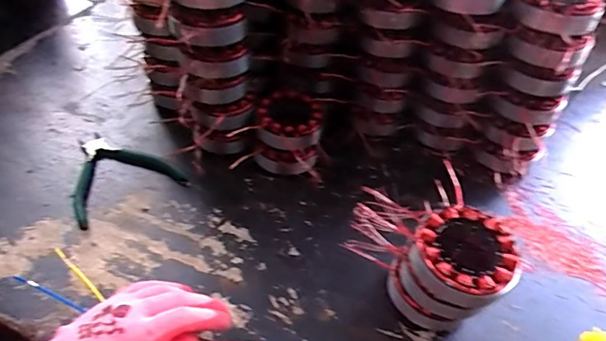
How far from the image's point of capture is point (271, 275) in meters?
0.466

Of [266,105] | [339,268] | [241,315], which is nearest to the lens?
[241,315]

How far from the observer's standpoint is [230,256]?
479 mm

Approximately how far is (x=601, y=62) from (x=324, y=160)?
55.6 centimetres

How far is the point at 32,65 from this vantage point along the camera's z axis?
0.702 m

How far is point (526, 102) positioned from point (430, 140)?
0.132m

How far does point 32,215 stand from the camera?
0.500m

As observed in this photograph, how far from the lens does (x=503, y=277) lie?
354 mm

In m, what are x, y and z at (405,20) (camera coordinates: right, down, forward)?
(0.121, -0.179, 0.515)

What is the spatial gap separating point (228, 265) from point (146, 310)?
13.7cm

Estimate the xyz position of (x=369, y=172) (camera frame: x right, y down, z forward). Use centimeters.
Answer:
(9.0, 0.3, 58.3)

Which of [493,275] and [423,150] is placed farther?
[423,150]

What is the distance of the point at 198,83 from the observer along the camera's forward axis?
496 millimetres

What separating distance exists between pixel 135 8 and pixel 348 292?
16.74 inches

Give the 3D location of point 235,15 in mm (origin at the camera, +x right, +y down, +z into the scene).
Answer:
(-73, -167, 469)

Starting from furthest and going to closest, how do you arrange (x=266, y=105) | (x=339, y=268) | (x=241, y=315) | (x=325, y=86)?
(x=325, y=86)
(x=266, y=105)
(x=339, y=268)
(x=241, y=315)

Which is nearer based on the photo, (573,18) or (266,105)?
(573,18)

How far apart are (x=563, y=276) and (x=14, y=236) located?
1.996 ft

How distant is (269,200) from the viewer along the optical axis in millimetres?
539

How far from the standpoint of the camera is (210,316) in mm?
351

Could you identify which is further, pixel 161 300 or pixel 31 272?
pixel 31 272

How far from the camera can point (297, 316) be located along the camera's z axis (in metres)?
0.436

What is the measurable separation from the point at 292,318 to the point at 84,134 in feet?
1.268
